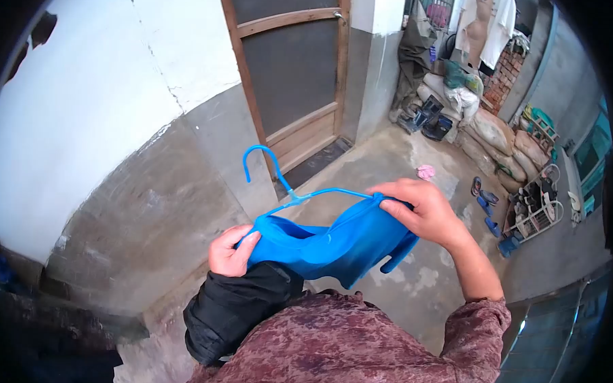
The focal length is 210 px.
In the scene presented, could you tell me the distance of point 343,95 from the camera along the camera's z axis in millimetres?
1438

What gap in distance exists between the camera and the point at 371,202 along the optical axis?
0.921ft

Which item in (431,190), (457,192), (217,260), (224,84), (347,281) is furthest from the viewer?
(457,192)

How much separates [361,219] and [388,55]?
1.45 meters

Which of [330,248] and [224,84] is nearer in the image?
[330,248]

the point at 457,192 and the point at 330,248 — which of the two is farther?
the point at 457,192

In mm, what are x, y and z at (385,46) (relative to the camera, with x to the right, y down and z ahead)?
(545, -999, 1099)

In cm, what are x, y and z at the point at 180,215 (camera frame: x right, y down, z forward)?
(-64.3, 11.7, 91.8)

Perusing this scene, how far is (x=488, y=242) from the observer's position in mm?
1257

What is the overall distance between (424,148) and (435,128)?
0.29 meters

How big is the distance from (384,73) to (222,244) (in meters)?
1.59

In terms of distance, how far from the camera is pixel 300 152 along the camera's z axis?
1.56 m

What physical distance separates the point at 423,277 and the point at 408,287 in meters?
0.14

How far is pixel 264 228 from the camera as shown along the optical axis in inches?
11.88

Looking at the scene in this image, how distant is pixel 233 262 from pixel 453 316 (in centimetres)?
39.9

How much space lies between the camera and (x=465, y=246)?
0.23m

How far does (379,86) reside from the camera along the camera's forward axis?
139.5 cm

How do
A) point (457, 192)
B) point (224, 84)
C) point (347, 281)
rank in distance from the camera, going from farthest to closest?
point (457, 192), point (347, 281), point (224, 84)

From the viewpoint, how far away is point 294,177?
167.5cm

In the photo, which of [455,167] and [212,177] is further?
[455,167]

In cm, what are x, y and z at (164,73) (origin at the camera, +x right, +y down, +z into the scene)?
(-43.3, -37.3, 45.6)

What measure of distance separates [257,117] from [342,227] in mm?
976

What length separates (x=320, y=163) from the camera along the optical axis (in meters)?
1.74
